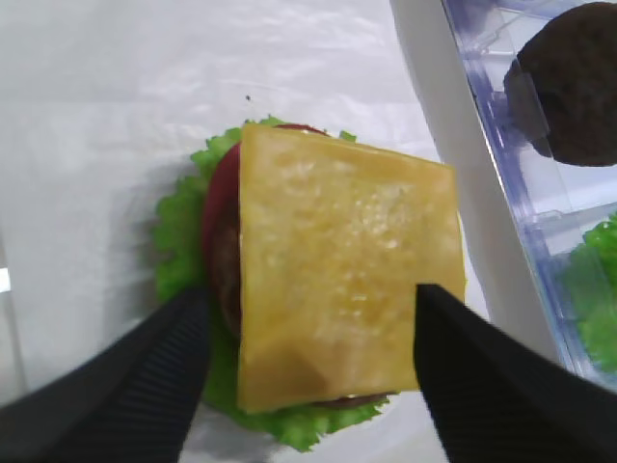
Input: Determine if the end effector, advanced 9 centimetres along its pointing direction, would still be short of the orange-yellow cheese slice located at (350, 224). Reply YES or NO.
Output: NO.
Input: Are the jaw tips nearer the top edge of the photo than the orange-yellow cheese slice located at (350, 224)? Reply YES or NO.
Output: NO.
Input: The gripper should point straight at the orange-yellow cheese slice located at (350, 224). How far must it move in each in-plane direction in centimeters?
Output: Right: 1.3 centimetres, up: 0.8 centimetres.
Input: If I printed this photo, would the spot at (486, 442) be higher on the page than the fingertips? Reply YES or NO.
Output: NO.
